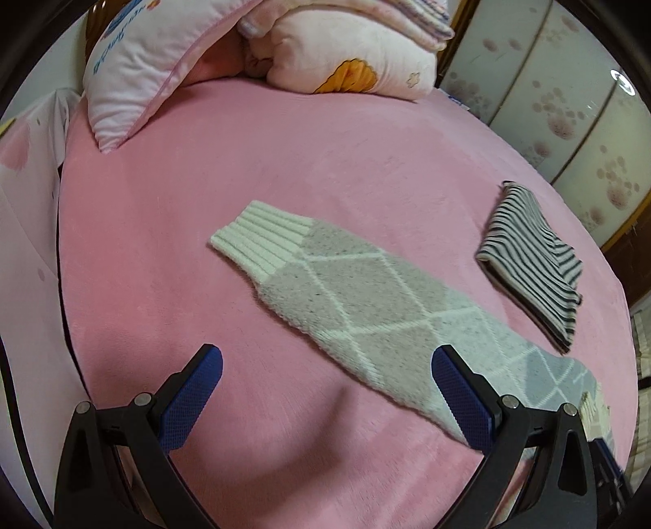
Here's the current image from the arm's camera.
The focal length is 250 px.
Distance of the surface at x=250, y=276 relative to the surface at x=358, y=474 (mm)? about 159 mm
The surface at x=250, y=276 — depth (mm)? about 177 mm
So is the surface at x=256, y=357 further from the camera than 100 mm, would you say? yes
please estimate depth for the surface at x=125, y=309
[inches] about 5.5 in
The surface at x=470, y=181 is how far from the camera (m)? about 0.418 m
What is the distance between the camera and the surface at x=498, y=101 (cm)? about 127.2 cm
